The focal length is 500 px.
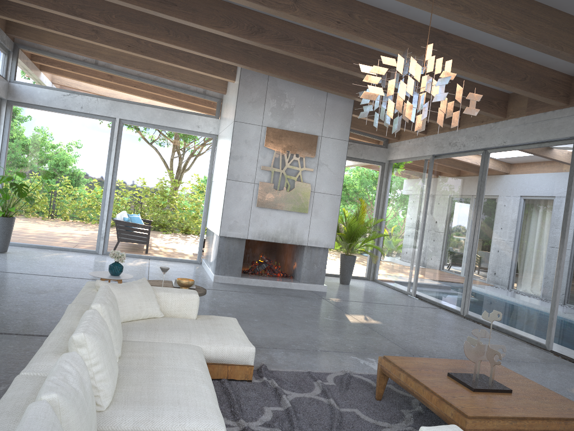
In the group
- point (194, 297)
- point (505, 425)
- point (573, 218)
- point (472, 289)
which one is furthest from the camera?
point (573, 218)

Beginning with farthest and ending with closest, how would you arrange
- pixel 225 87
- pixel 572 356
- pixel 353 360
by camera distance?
pixel 225 87, pixel 572 356, pixel 353 360

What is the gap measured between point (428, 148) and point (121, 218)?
20.2ft

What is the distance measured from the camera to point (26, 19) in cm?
775

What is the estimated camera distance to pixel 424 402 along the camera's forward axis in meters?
3.16

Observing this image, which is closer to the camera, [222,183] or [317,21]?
[317,21]

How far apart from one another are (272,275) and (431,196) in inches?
134

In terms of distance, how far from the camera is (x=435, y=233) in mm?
9226

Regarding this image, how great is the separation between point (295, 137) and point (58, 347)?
6.42m

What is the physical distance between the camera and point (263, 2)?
5.26 m

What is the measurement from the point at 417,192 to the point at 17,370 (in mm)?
7940

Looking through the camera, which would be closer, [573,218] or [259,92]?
[259,92]

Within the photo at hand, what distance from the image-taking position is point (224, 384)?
365 cm

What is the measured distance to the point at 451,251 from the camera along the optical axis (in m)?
8.66

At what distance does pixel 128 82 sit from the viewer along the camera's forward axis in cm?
977

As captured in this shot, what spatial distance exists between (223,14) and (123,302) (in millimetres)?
4051

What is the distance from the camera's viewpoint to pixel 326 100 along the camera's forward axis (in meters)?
8.60

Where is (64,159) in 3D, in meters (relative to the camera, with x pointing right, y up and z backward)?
(-4.27, 1.08, -9.54)

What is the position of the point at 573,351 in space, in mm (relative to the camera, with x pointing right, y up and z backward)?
(3764, -1784, -6526)

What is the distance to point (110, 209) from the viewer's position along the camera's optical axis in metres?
9.76

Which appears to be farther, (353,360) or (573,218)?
(573,218)

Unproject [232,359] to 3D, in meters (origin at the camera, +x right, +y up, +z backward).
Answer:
(-0.41, -1.09, -3.76)

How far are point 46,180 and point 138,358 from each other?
24.7ft
